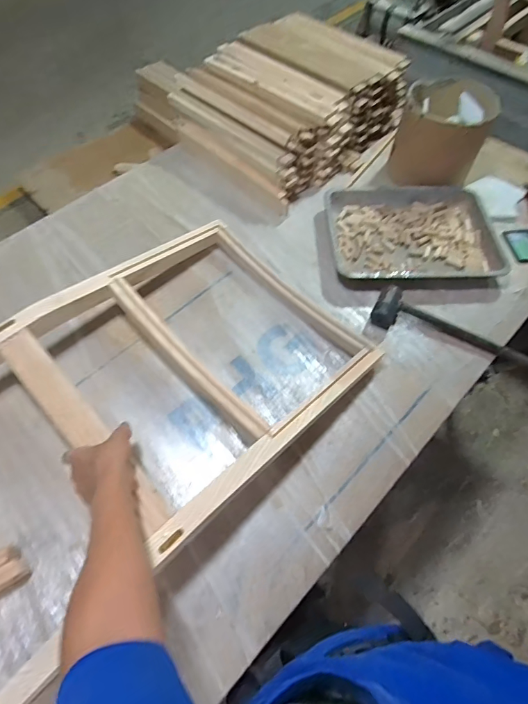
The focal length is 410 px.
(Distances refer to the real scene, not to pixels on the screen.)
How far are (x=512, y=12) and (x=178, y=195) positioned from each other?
1.374 m

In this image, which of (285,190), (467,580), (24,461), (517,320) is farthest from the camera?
(467,580)

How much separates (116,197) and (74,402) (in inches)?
23.48

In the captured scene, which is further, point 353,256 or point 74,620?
point 353,256

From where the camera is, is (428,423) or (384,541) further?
(384,541)

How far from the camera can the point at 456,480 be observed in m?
1.490

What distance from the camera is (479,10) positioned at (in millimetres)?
1420

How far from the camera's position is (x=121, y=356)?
827 millimetres

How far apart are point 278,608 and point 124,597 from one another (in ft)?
1.082

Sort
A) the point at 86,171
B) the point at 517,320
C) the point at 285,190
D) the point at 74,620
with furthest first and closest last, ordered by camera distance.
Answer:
the point at 86,171 → the point at 285,190 → the point at 517,320 → the point at 74,620

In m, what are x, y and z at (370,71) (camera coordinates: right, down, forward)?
(0.270, -0.712, 1.035)

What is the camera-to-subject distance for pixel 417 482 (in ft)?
4.869

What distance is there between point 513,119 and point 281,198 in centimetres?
96.0

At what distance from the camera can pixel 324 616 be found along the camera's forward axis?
121.5 centimetres

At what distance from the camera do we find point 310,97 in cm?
97.6

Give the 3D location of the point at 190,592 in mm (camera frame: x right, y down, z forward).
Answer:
(-112, 368, 624)

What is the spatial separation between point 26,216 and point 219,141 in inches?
60.14

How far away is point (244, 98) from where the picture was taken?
39.87 inches

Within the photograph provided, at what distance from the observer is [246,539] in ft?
2.190

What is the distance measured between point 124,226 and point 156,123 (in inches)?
63.63

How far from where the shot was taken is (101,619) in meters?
0.351

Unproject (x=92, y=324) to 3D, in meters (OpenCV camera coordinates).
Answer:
(-0.358, -0.057, 0.850)

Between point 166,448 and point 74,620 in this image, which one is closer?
point 74,620
